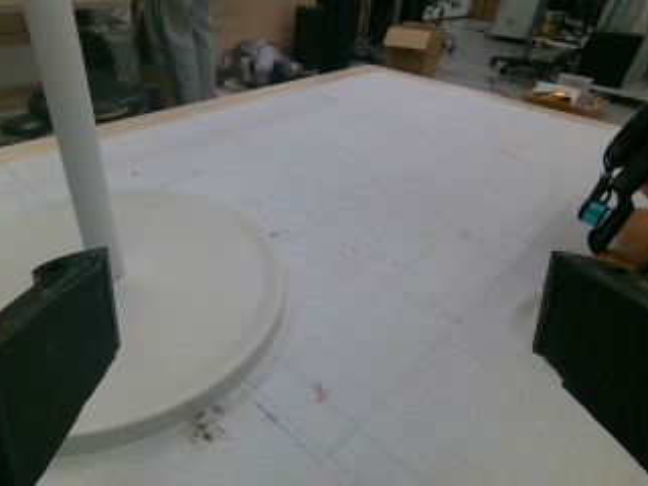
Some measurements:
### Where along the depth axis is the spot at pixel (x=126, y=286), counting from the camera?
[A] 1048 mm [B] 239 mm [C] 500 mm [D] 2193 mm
B

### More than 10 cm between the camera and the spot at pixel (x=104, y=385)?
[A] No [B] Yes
B

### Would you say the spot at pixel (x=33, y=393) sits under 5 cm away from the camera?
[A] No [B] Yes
A

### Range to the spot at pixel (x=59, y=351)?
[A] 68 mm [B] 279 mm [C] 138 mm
A

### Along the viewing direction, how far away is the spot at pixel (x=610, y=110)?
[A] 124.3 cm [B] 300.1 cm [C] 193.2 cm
B

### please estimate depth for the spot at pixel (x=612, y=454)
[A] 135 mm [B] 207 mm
B

